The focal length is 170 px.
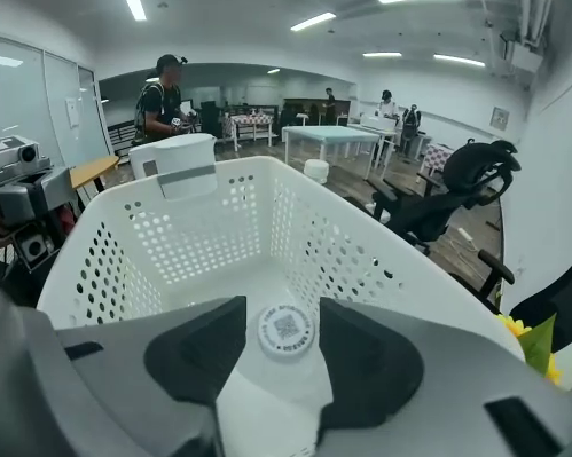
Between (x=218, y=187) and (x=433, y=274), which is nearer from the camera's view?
(x=433, y=274)

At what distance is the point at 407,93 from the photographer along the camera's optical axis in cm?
374.1

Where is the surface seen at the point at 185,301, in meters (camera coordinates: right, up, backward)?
(-0.186, -0.140, -0.288)

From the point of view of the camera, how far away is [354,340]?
73 mm

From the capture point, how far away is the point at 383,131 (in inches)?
106.56

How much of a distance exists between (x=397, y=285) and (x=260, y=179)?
227 mm

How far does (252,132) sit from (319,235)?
5137 mm

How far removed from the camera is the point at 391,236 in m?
0.125

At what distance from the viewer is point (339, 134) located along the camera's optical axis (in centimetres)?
190.1

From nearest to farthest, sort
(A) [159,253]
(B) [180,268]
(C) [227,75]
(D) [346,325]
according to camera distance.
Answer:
(D) [346,325], (A) [159,253], (B) [180,268], (C) [227,75]

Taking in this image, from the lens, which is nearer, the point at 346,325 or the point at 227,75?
the point at 346,325

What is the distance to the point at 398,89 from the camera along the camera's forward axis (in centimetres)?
386.3

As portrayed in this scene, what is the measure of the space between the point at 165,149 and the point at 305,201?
11.89 inches

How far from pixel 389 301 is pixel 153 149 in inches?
18.51

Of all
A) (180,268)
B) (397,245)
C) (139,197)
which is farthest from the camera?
(180,268)

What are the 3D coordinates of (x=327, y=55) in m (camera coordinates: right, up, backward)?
(1.288, 5.139, -3.687)

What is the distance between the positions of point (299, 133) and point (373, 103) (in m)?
4.939

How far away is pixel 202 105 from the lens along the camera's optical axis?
3125mm

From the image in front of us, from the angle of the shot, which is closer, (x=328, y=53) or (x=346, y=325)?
(x=346, y=325)

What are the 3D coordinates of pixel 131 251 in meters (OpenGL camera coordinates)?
(-0.227, -0.039, -0.205)

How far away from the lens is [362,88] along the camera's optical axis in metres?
4.608

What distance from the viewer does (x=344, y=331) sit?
3.15 inches

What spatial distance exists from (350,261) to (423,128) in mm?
6448
